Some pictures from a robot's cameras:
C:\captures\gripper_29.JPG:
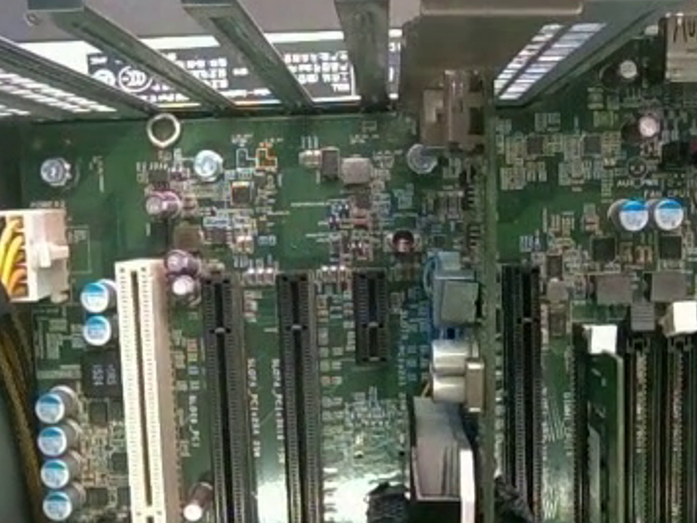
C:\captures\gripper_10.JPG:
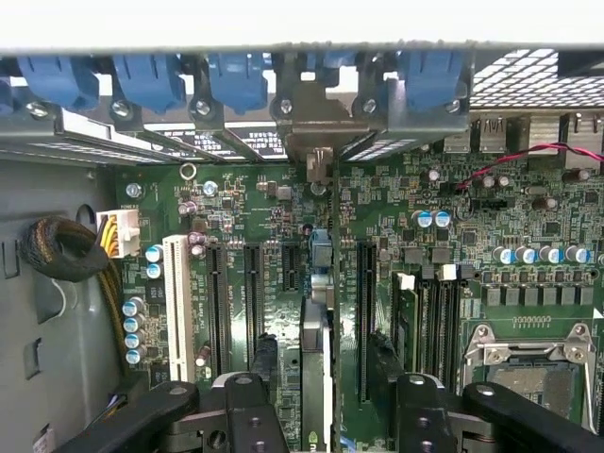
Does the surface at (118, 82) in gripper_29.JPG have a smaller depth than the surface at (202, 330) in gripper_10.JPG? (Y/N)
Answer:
Y
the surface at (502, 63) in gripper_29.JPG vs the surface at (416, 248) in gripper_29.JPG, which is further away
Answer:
the surface at (416, 248) in gripper_29.JPG
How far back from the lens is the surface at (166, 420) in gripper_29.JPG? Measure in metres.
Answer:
roughly 0.211 metres
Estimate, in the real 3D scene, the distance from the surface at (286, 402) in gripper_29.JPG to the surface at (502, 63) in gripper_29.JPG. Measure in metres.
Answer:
roughly 0.117 metres
